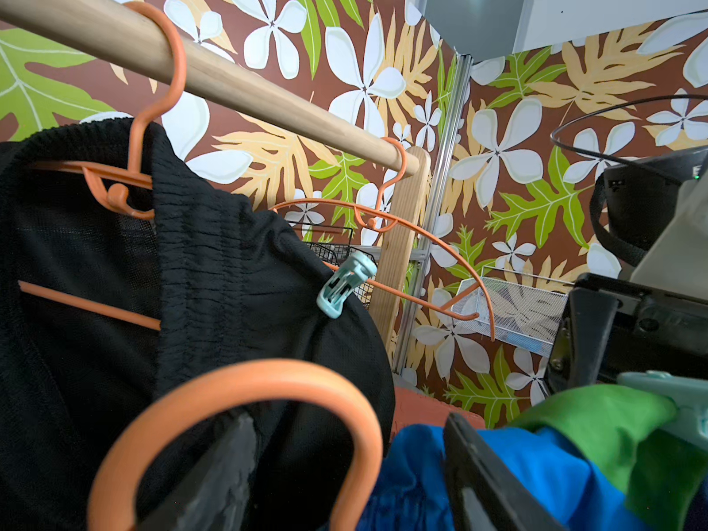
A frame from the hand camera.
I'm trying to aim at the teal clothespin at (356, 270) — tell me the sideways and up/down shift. Right 0.4 centimeters, up 2.3 centimeters
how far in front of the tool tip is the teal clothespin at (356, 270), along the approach Approximately 6.0 centimeters
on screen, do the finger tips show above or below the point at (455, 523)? Above
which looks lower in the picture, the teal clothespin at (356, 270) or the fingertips The fingertips
